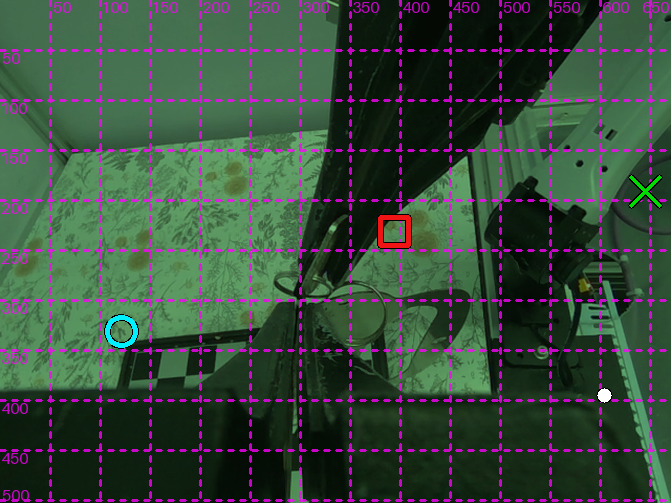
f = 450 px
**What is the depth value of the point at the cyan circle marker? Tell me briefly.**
Looks like 22.8 inches.

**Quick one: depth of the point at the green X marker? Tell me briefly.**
I'd say 22.4 inches.

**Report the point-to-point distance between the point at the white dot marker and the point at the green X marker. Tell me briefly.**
It comes to 10.8 inches.

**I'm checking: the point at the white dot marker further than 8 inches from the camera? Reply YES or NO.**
YES

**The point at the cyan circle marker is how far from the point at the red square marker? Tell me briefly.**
Roughly 15.2 inches.

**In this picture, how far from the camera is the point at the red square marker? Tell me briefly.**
It's about 23.6 inches away.

